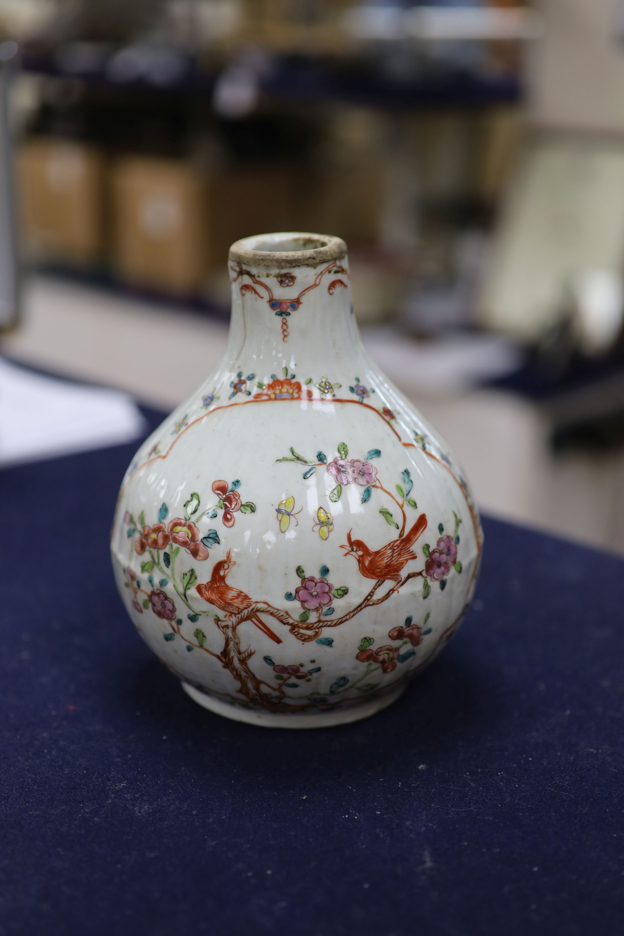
Could you tell me how long the vase mouth opening at column 287, row 250 is in the real world? Give it in cm.

4.4 centimeters

Edge to edge, how wide is the porcelain bottle vase at column 295, row 510? Give it in cm.

13.4 centimeters

The length of the vase foot ring at column 292, row 720 is what? Give it in cm.

8.2 centimeters

6.7 centimeters wide hole, the vase narrow neck at column 293, row 318 pass or not
Reply YES or NO.

YES

Measure the vase foot ring at column 292, row 720 to the vase narrow neck at column 293, row 318, straight line. Give it in cm.

15.6 centimeters

